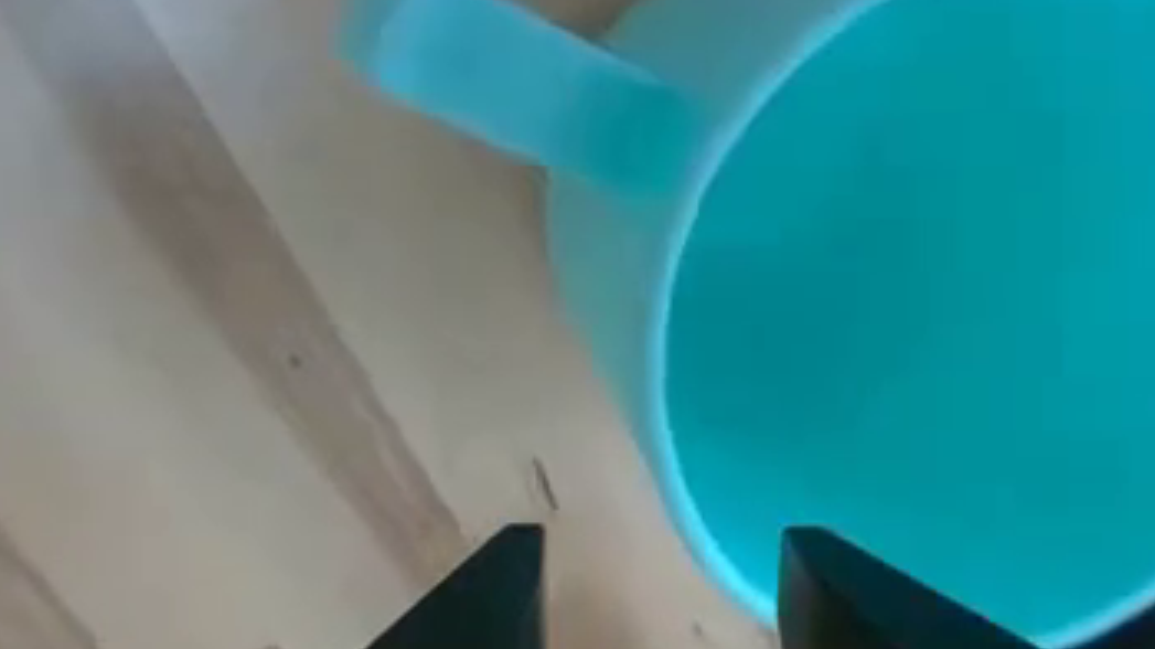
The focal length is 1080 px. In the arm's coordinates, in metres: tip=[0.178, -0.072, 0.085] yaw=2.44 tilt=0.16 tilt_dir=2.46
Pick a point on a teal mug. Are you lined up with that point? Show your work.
Teal mug: at (958, 160)
Going straight down, the gripper lands at: (562, 309)
Offset right in the image: about 0.067 m
Offset up in the image: about 0.028 m
Image right, in the arm's axes = (cos(yaw), sin(yaw)) = (cos(2.44), sin(2.44)) = (-0.764, 0.645)
Image up, in the arm's axes = (-sin(yaw), cos(yaw)) = (-0.645, -0.764)
Move = offset right * image right + offset up * image up = 0.067 * (-0.764, 0.645) + 0.028 * (-0.645, -0.764) = (-0.069, 0.022) m
Target = tip + move = (0.178, -0.072) + (-0.069, 0.022) = (0.109, -0.050) m
Distance to move = sqrt((-0.069)^2 + 0.022^2) = 0.072 m
Lined up (within 0.02 m)? 0.072 >= 0.02, so no
